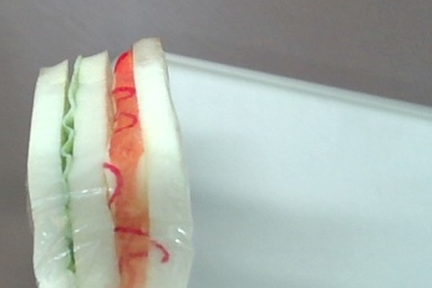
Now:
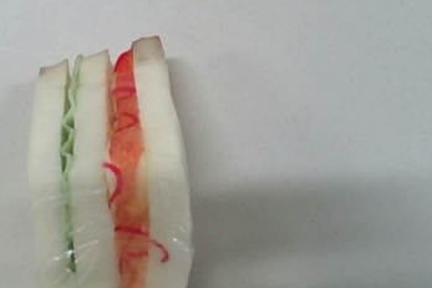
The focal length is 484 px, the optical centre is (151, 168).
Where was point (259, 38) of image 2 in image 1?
[415, 200]
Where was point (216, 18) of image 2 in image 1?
[397, 184]
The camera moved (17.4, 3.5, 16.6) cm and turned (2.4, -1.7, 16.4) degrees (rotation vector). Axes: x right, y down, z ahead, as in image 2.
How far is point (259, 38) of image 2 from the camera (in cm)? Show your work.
Same point in image 1: (415, 200)
Lens distortion: small
Without the rotation = (415, 200) rotated by (-2.4, 1.7, -16.4) degrees = (435, 141)
Disparity in x = 435 - 259 = 176 px
Pixels from centre = 435 - 151 = 284 px
Depth = (focal length * move right - pixels from centre * move ahead) / disparity = (484 * 17.4 - 284 * 16.6) / 176 = (8421.6 - 4714.4) / 176 = 3707.2 / 176 = 21.1 cm
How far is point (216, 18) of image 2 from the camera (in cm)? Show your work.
Same point in image 1: (397, 184)
Lens distortion: small
Without the rotation = (397, 184) rotated by (-2.4, 1.7, -16.4) degrees = (412, 131)
Disparity in x = 412 - 216 = 196 px
Pixels from centre = 412 - 151 = 261 px
Depth = (focal length * move right - pixels from centre * move ahead) / disparity = (484 * 17.4 - 261 * 16.6) / 196 = (8421.6 - 4332.6) / 196 = 4089 / 196 = 20.9 cm
